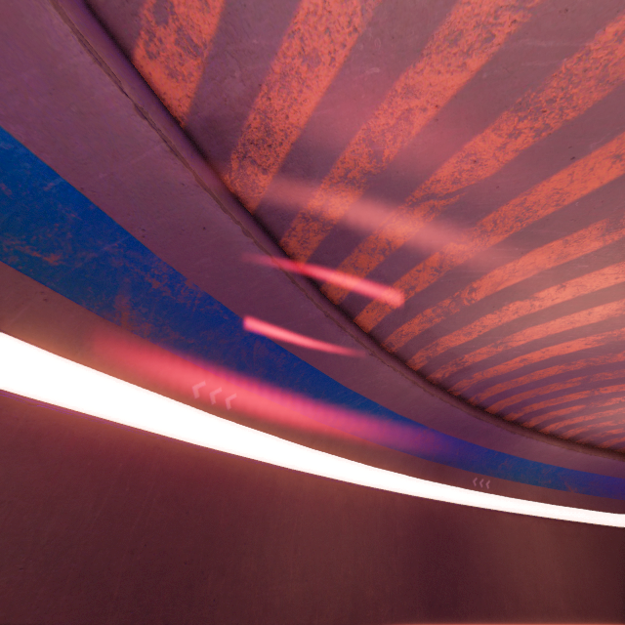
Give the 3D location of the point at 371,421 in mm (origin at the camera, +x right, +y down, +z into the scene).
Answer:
(2353, 4336, 12445)

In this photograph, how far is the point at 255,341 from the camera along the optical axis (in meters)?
8.17

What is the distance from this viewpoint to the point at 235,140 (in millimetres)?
5305

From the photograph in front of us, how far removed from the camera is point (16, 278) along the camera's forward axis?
4.82 meters

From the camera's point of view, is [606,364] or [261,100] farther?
[606,364]

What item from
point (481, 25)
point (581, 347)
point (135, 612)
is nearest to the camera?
point (481, 25)

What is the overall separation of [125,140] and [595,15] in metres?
6.34

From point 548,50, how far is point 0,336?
9.23 metres

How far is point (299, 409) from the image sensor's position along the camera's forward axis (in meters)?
10.1

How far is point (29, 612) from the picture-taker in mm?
4684

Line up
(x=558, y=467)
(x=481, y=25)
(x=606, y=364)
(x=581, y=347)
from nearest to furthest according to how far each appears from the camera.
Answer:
1. (x=481, y=25)
2. (x=581, y=347)
3. (x=606, y=364)
4. (x=558, y=467)

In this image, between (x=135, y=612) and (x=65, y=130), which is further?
(x=135, y=612)

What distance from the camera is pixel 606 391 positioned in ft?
43.2

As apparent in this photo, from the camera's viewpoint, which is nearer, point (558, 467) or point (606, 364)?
point (606, 364)

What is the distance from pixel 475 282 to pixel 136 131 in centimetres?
798

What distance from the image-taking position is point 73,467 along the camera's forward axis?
18.1 feet

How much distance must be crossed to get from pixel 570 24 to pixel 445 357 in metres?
9.40

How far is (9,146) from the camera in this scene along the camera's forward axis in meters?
4.20

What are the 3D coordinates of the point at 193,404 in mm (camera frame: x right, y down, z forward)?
(-2848, 2215, 7500)

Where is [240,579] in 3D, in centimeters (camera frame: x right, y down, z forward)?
(-177, 659, 771)

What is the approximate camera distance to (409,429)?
13.7m

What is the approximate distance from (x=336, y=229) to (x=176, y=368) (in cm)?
476

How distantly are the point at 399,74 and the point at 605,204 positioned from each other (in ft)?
15.4
